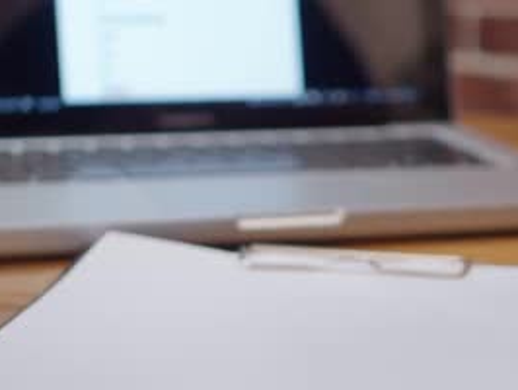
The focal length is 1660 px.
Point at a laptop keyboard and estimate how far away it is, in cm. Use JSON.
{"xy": [201, 160], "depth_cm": 85.4}
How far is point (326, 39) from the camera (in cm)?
92.6
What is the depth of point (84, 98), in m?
0.887
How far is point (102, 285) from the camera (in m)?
0.697
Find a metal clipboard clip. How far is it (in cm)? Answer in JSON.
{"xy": [355, 262], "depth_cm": 72.8}
